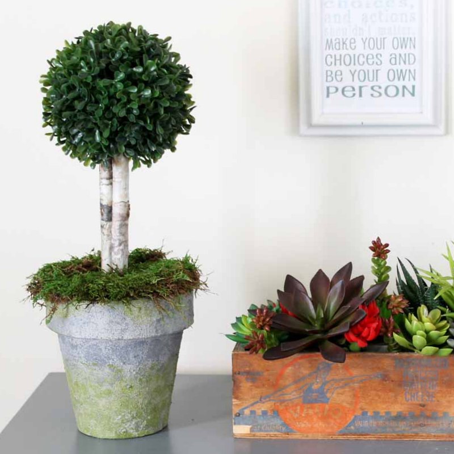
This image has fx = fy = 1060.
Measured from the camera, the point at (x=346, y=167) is 1374 mm away.
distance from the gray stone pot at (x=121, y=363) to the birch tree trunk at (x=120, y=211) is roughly 164 mm
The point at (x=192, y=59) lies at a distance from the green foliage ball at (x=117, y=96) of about 311 mm.
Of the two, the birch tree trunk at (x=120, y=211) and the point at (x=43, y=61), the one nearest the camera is the birch tree trunk at (x=120, y=211).
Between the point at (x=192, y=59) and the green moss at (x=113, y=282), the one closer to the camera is the green moss at (x=113, y=282).
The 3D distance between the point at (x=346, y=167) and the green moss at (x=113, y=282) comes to 407 mm.
